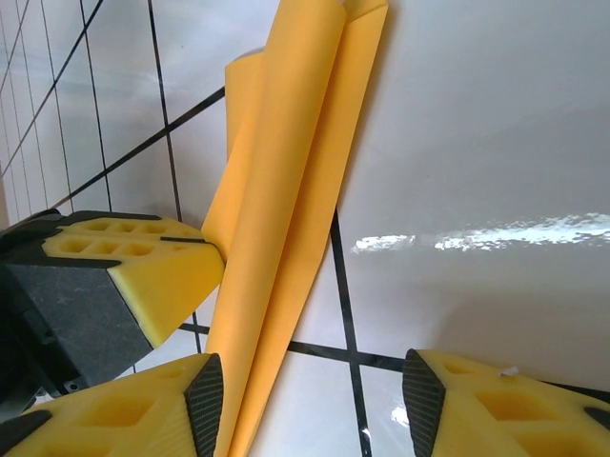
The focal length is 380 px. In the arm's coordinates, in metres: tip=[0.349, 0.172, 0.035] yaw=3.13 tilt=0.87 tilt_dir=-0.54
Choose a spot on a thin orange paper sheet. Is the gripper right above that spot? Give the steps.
Thin orange paper sheet: pixel (257, 313)
Where the gripper would land: (372, 344)
Gap right in the picture ≈ -0.036 m
Gap up in the picture ≈ 0.006 m
Picture right, in the arm's axes = (cos(yaw), sin(yaw)) = (cos(3.13), sin(3.13)) = (-1.000, 0.012)
Picture up, in the arm's axes = (-sin(yaw), cos(yaw)) = (-0.012, -1.000)
Move = gap right · picture right + gap up · picture up = -0.036 · (-1.000, 0.012) + 0.006 · (-0.012, -1.000) = (0.036, -0.006) m
Goal = tip + move = (0.349, 0.172) + (0.036, -0.006) = (0.385, 0.166) m
Distance to move = √(0.036² + (-0.006)²) = 0.036 m
Lined up (within 0.02 m)? 0.036 ≥ 0.02, so no
